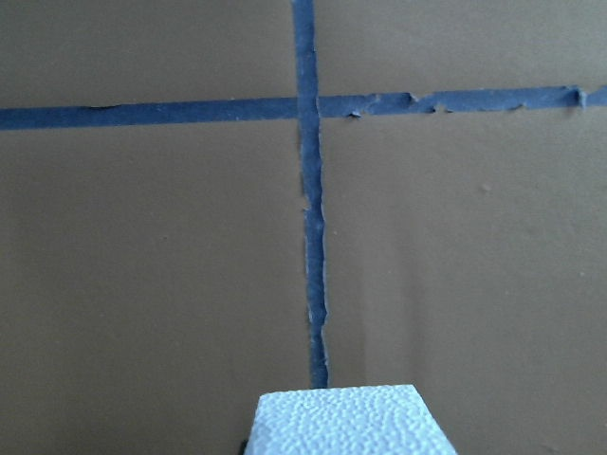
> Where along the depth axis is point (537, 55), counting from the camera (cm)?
20.4 centimetres
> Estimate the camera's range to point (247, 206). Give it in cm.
20.5 centimetres
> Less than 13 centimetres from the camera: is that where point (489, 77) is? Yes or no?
No
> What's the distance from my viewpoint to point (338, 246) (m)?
0.206 metres
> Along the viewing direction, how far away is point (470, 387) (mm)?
207 millimetres
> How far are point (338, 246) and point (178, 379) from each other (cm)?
9.8 centimetres
